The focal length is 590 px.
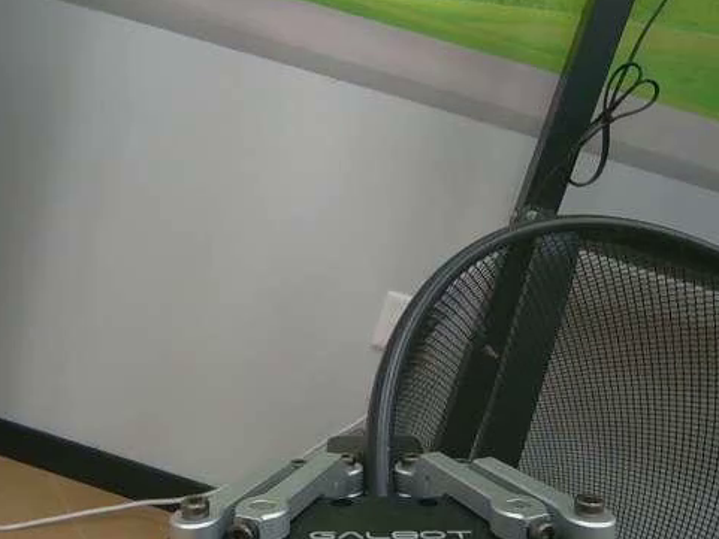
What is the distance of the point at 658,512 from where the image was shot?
852 mm

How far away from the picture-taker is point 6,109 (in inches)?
32.89

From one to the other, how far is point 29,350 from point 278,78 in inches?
21.58

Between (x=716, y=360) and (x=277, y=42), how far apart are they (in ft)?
2.451

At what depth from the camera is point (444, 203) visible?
821 mm

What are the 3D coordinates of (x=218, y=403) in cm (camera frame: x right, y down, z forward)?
(-21.0, 20.0, 86.3)

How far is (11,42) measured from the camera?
82.6cm

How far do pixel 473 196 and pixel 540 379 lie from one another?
1.094ft

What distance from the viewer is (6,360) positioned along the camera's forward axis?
0.872 m

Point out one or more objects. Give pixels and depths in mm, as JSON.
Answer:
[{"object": "trash bin", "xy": [639, 393], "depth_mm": 835}]

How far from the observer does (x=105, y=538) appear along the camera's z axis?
768 millimetres

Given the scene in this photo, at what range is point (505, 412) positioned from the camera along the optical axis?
0.554 metres

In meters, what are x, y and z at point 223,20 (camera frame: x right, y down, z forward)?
(-0.184, -0.336, 0.811)

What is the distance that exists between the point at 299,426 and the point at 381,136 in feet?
1.417

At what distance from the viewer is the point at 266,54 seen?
81.3 centimetres
